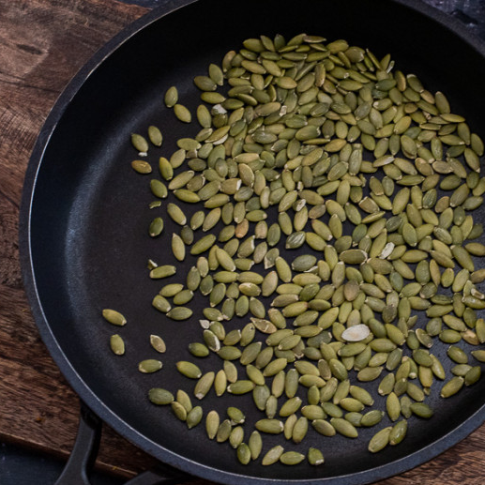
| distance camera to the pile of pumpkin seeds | 0.672 meters |
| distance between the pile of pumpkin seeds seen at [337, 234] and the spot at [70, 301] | 0.144 meters |
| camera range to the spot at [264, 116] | 0.692 meters |
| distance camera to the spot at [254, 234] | 0.674 meters |
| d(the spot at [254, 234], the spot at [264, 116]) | 0.067 meters |
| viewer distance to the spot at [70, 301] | 0.668 meters |
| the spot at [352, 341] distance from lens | 0.658 meters |
